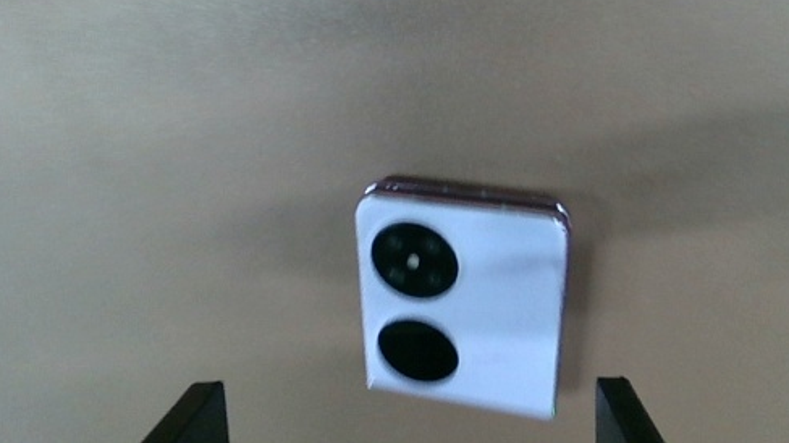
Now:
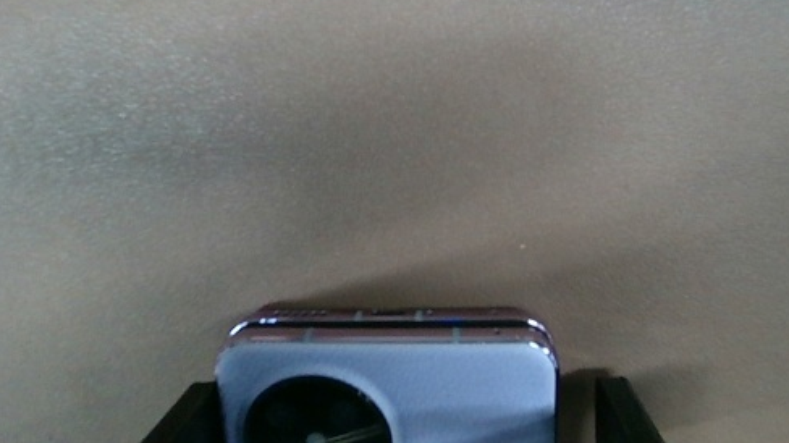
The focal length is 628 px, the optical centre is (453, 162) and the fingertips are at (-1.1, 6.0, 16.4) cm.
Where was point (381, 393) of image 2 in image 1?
[453, 238]
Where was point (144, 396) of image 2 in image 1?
[312, 224]
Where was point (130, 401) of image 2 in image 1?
[303, 226]
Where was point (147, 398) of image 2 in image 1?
[314, 225]
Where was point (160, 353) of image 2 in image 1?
[323, 199]
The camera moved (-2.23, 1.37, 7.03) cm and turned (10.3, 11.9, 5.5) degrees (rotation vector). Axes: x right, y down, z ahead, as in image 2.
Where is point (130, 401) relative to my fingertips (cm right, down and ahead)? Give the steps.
In image 1: (303, 226)
Lens distortion: small, but there's too little parallax to triangulate reliably
Depth by eye ≈ 15.1 cm
Right of the camera = (x − centre x) × depth / focal length = (130 − 453) × 15.1 / 628 = -7.8 cm
Down from the camera = (y − centre y) × depth / focal length = (401 − 162) × 15.1 / 628 = 5.7 cm
Offset = (right, down, depth) − fingertips = (-7.8, 5.7, 15.1) − (-1.1, 6.0, 16.4) = (-6.7, -0.3, -1.3) cm
Between the fingers? no
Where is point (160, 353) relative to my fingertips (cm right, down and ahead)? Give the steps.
In image 1: (323, 199)
Lens distortion: small, but there's too little parallax to triangulate reliably
Depth by eye ≈ 14.8 cm
Right of the camera = (x − centre x) × depth / focal length = (160 − 453) × 14.8 / 628 = -6.9 cm
Down from the camera = (y − centre y) × depth / focal length = (353 − 162) × 14.8 / 628 = 4.5 cm
Offset = (right, down, depth) − fingertips = (-6.9, 4.5, 14.8) − (-1.1, 6.0, 16.4) = (-5.8, -1.5, -1.6) cm
Between the fingers? no
